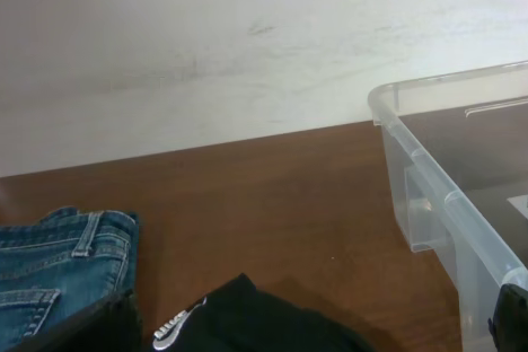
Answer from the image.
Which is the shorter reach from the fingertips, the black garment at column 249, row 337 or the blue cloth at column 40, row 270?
The black garment sits closer.

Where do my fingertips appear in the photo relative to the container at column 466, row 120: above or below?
The fingertips appear below the container at column 466, row 120 in the photo.

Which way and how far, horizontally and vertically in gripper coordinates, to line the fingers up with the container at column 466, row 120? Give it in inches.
Aligning the claw with the container at column 466, row 120 in the gripper frame takes 5.7 in right and 1.4 in down.

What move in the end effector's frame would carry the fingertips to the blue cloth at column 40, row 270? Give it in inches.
You'd move 10.1 in left, 5.9 in down and 7.4 in forward.

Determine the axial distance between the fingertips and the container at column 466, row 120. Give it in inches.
About 11.0 in along the axis.

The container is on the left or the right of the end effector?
Right.

